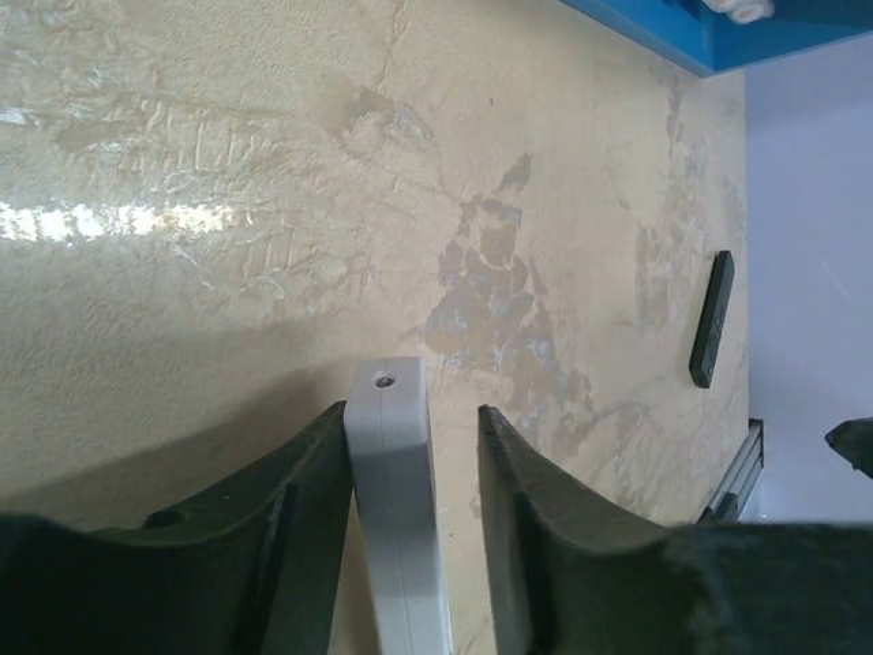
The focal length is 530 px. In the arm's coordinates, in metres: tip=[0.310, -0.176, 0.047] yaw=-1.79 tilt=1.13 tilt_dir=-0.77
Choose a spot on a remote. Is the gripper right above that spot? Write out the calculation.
Remote: pixel (397, 519)
Where the gripper would land: (331, 409)
Error right in the picture ~ -0.009 m, after correcting for the viewing angle (in raw pixels, the point is right of the landing spot)
Error up in the picture ~ -0.025 m
Picture right, in the arm's axes = (cos(yaw), sin(yaw)) = (cos(-1.79), sin(-1.79)) = (-0.217, -0.976)
Picture up, in the arm's axes = (-sin(yaw), cos(yaw)) = (0.976, -0.217)
Move = error right * picture right + error up * picture up = -0.009 * (-0.217, -0.976) + (-0.025) * (0.976, -0.217) = (-0.022, 0.014) m
New position = tip + move = (0.310, -0.176) + (-0.022, 0.014) = (0.288, -0.162) m
Length of the move = sqrt((-0.022)**2 + 0.014**2) = 0.026 m
Lined up (within 0.02 m)? 0.026 >= 0.02, so no
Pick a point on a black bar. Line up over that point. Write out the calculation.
Black bar: pixel (709, 318)
Where the gripper would land: (331, 409)
Error right in the picture ~ 0.439 m
Error up in the picture ~ 0.052 m
Picture right, in the arm's axes = (cos(yaw), sin(yaw)) = (cos(-1.79), sin(-1.79)) = (-0.217, -0.976)
Picture up, in the arm's axes = (-sin(yaw), cos(yaw)) = (0.976, -0.217)
Move = error right * picture right + error up * picture up = 0.439 * (-0.217, -0.976) + 0.052 * (0.976, -0.217) = (-0.045, -0.440) m
New position = tip + move = (0.310, -0.176) + (-0.045, -0.440) = (0.265, -0.616) m
Length of the move = sqrt((-0.045)**2 + (-0.440)**2) = 0.442 m
Lined up before moving (within 0.02 m)? 0.442 >= 0.02, so no
